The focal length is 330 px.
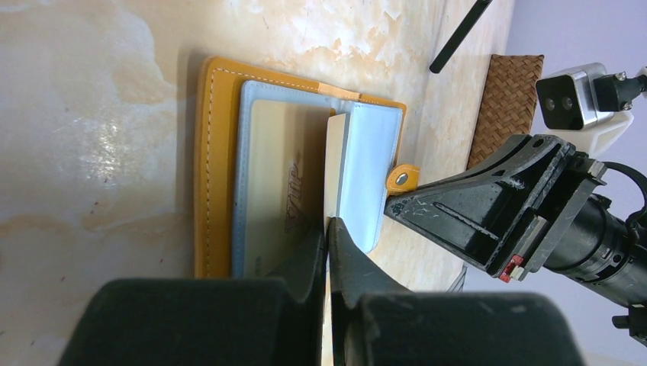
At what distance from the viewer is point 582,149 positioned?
225 mm

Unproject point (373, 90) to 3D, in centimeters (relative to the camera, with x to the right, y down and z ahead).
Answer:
(2.7, -5.6, 19.8)

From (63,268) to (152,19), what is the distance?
0.210 feet

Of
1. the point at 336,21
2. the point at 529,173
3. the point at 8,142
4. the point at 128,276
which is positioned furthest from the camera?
the point at 529,173

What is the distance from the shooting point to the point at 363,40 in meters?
0.177

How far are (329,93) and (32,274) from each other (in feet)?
0.402

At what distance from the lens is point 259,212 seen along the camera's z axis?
12.4cm

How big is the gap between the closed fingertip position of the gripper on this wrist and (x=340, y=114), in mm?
54

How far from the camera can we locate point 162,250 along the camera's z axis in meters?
0.097

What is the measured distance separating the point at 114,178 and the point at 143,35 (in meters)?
0.036

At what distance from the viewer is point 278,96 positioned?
0.121 m

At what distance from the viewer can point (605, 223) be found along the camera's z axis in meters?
0.222

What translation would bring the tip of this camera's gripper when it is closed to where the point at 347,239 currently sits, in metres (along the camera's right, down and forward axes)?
(0.007, 0.001, -0.032)

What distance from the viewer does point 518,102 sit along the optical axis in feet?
1.748

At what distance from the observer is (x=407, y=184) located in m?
0.233

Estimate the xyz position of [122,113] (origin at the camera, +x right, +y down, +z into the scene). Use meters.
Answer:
(-0.051, -0.017, 0.081)

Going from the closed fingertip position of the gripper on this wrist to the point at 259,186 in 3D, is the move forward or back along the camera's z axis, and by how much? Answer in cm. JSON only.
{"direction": "back", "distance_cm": 2.8}

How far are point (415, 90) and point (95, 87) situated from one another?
9.11 inches

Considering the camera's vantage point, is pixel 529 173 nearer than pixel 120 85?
No

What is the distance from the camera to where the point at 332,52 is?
0.153m

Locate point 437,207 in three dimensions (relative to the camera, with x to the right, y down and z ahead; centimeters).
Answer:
(7.5, 1.7, 22.7)

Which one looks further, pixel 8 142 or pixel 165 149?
pixel 165 149

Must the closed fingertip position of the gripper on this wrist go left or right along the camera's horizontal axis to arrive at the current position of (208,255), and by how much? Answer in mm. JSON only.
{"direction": "left", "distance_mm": 39}

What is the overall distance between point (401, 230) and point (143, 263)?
243 millimetres

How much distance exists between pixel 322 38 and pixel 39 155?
112mm

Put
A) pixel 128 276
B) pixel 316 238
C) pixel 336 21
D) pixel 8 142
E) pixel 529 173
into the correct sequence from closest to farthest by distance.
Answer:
pixel 8 142, pixel 128 276, pixel 316 238, pixel 336 21, pixel 529 173
